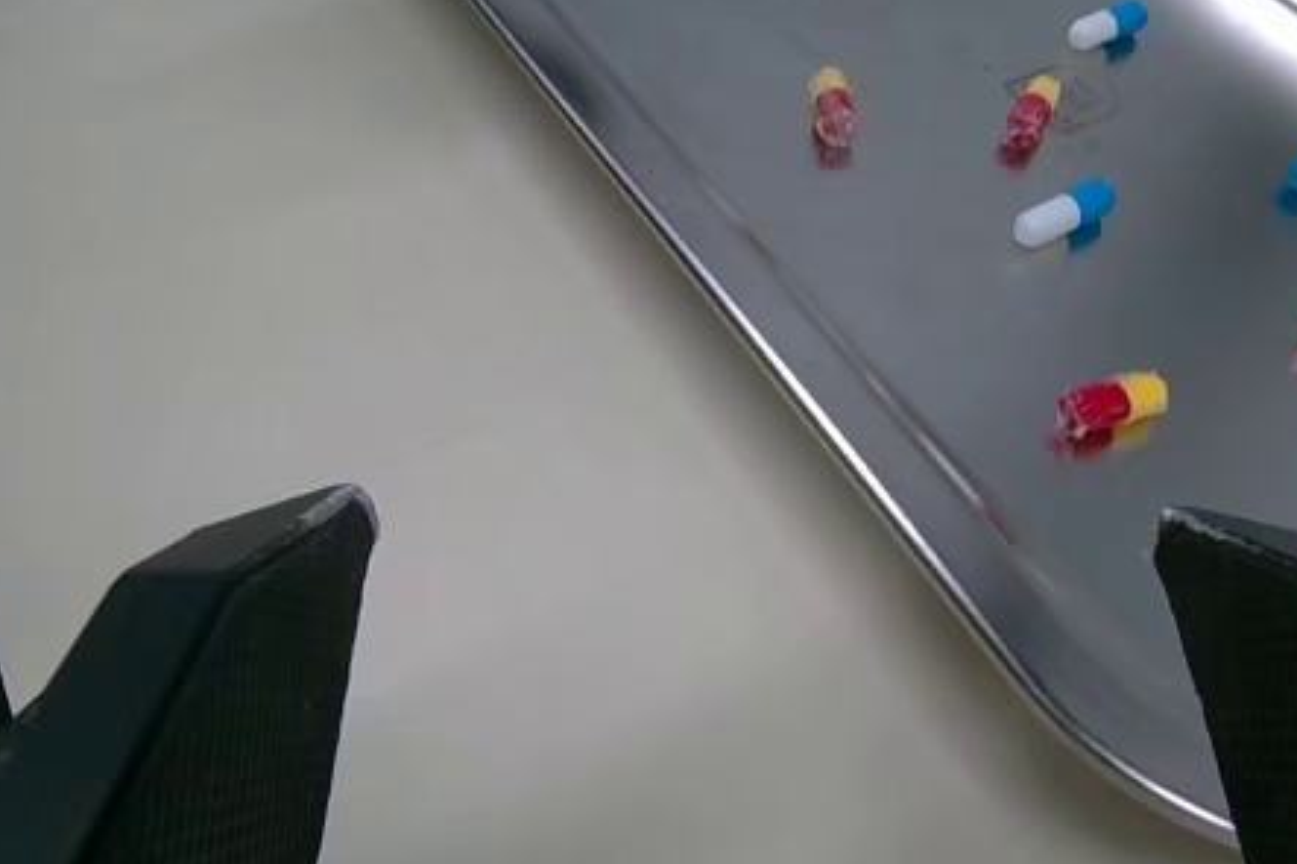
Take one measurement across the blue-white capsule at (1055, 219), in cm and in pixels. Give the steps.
Real size ~ 2.1 cm
Edge pixels: (1018, 237), (1113, 192)
Size in the image = sqrt((1113 - 1018)**2 + (237 - 192)**2) = 105 px
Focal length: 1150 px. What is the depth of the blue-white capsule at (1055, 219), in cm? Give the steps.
Depth = focal length * real size / size in the image = 1150 * 2.1 / 105 = 23.0 cm
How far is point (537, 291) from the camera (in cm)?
21.2
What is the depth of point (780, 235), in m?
0.222
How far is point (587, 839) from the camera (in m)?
0.153
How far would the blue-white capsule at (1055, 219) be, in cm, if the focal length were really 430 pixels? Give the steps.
Depth = focal length * real size / size in the image = 430 * 2.1 / 105 = 8.6 cm
